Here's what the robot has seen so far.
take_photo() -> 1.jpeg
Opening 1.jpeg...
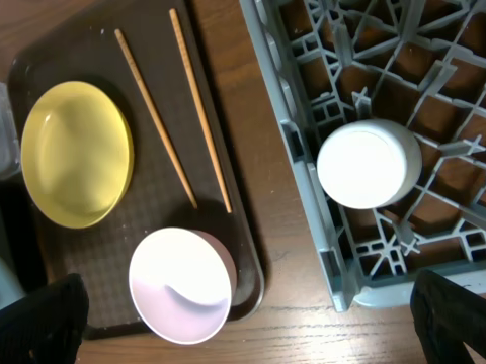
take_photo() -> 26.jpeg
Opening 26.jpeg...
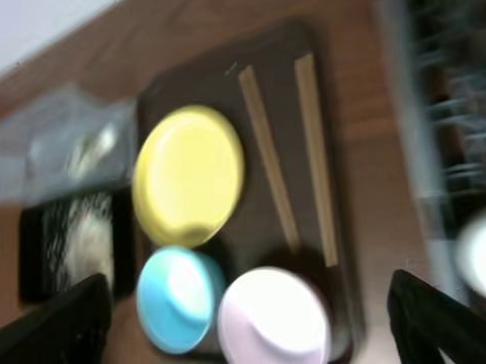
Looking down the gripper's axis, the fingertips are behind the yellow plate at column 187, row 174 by 34.7 cm.
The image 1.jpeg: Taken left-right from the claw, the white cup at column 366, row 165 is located 7.9 cm right.
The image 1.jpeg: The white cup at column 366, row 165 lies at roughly 21.1 cm from the camera.
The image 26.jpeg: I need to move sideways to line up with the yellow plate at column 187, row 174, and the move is 7.9 cm left.
